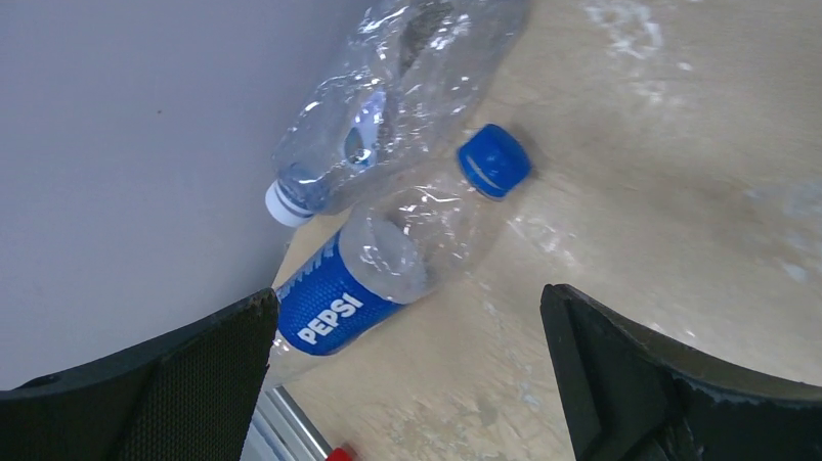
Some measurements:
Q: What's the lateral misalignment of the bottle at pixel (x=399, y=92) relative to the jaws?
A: 1.5 centimetres left
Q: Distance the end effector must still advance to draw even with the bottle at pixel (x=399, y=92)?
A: 13.7 centimetres
